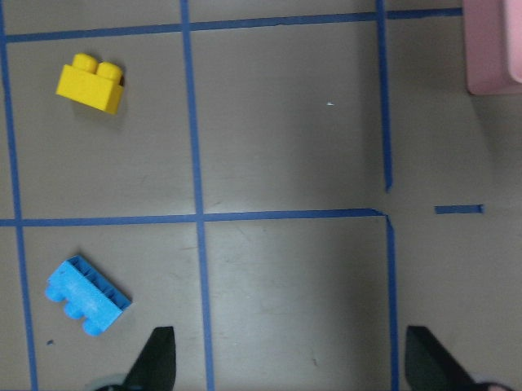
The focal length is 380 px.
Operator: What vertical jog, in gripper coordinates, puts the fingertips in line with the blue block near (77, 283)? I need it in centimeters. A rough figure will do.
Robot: 8 centimeters down
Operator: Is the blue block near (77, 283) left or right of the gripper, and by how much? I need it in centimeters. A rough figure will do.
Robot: 24 centimeters left
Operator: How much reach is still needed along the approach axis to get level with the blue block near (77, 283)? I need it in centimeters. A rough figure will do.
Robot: ~30 centimeters
